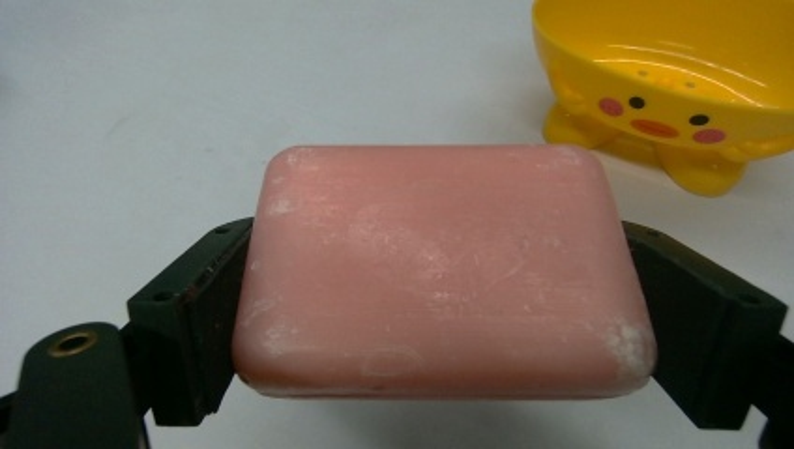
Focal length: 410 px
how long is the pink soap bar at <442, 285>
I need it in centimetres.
Roughly 7 centimetres
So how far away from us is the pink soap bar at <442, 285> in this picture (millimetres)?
Roughly 72 millimetres
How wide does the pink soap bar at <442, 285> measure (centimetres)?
Roughly 5 centimetres
